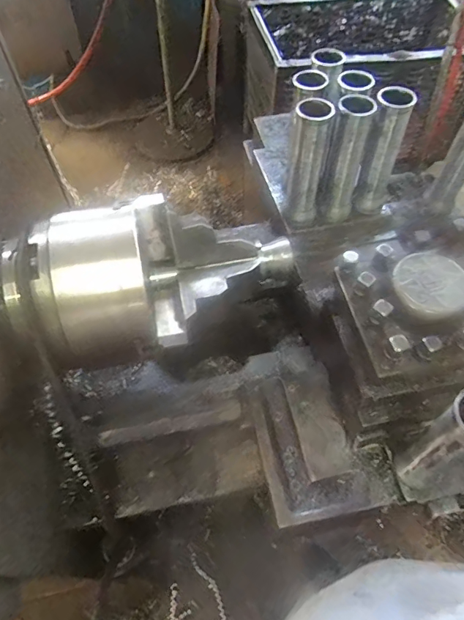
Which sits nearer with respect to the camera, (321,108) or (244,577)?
(321,108)

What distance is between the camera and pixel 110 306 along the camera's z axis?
1.623ft

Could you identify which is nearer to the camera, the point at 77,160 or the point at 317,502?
the point at 317,502

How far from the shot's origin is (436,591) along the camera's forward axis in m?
0.33

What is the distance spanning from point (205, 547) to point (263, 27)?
5.775 ft

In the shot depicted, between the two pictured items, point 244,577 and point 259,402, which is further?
point 244,577

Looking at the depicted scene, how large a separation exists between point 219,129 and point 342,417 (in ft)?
6.22

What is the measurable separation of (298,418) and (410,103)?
45.0cm

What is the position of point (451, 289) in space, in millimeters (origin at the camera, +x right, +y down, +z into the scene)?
(232, -21, 468)

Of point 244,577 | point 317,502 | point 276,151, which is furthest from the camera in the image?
point 244,577

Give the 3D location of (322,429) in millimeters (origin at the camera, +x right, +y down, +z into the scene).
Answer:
(124, 163, 608)

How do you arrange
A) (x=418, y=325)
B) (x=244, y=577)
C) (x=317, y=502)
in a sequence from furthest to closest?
1. (x=244, y=577)
2. (x=317, y=502)
3. (x=418, y=325)

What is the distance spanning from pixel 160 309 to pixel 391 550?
120.8 cm

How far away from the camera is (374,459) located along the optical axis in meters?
0.58

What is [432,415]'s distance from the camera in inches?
22.59

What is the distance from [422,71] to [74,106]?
5.646 feet

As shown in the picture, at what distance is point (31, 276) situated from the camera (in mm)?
493

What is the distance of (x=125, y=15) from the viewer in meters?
2.00

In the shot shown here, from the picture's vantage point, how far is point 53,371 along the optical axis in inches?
20.46

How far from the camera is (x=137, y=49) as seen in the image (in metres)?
2.11

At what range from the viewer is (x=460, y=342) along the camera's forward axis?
1.509 feet

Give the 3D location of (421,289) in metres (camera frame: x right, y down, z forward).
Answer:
(0.199, -0.022, 0.468)

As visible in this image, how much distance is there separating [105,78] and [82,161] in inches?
19.18
